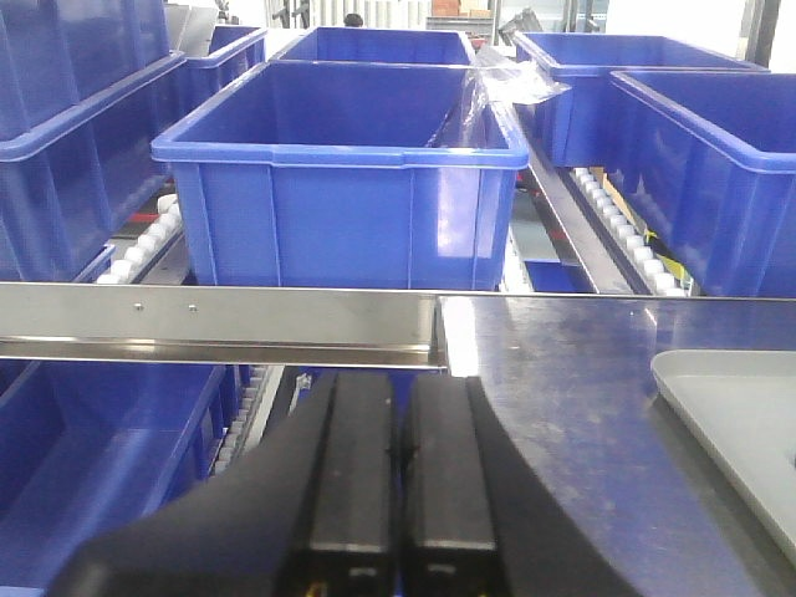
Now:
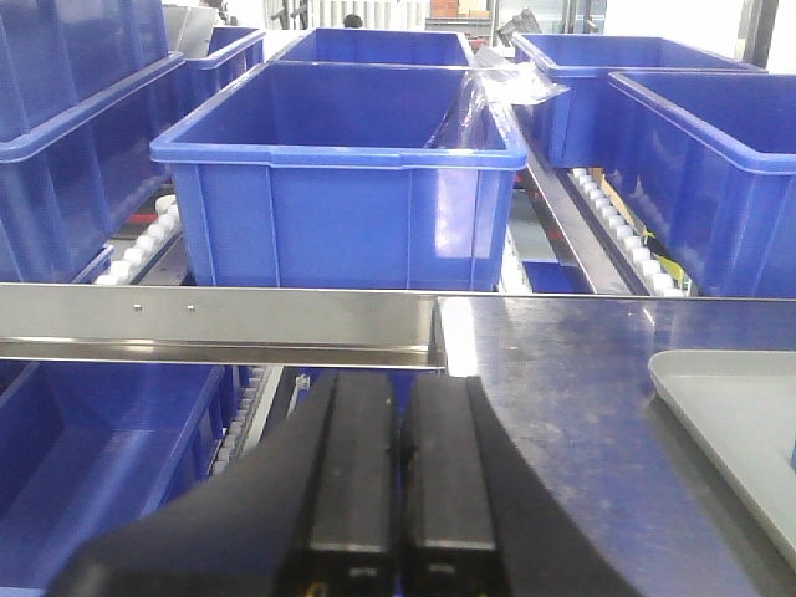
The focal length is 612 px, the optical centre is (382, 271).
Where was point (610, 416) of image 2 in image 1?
[612, 416]
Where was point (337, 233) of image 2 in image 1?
[339, 232]
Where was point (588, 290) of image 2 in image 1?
[590, 289]
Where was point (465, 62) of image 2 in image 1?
[467, 61]
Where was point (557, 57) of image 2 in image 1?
[559, 56]
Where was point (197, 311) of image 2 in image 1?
[198, 310]
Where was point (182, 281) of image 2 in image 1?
[183, 281]
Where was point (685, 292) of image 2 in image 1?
[687, 292]
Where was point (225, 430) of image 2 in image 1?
[226, 430]
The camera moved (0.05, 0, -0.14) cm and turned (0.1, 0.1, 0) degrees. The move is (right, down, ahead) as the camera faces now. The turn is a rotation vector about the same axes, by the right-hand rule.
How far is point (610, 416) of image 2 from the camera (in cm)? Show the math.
Match in image 1: (612, 416)
Lens distortion: small
Corrected for the turn = (612, 416) rotated by (-0.1, -0.1, 0) degrees = (611, 417)
Disparity in x = 611 − 610 = 1 px, too small to triangulate
Depth by eye ≈ 41.1 cm
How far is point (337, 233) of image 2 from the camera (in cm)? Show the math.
Match in image 1: (339, 232)
Lens distortion: small
Corrected for the turn = (339, 232) rotated by (-0.1, -0.1, 0) degrees = (338, 233)
Disparity in x = 338 − 337 = 1 px, too small to triangulate
Depth by eye ≈ 61.7 cm
